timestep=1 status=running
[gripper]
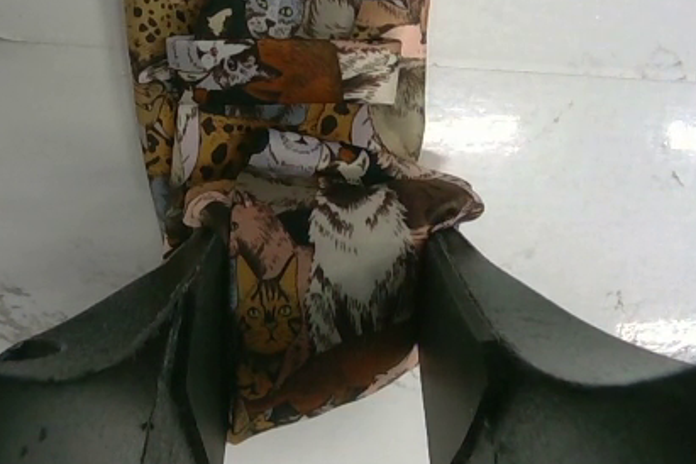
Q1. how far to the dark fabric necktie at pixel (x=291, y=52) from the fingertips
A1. 41 mm

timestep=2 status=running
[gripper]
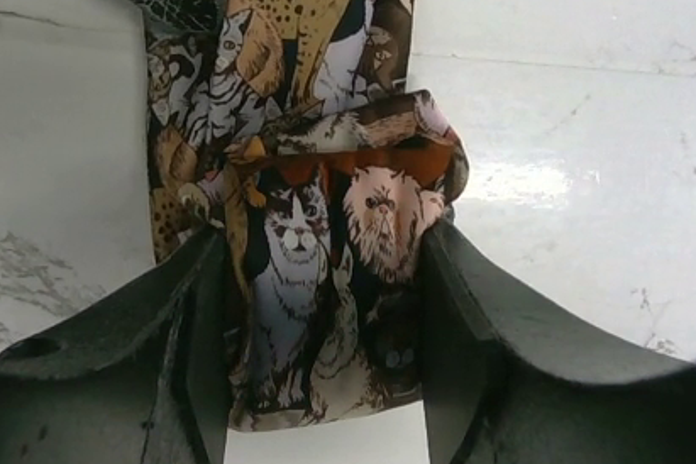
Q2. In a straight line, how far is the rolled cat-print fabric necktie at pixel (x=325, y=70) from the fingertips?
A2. 34 mm

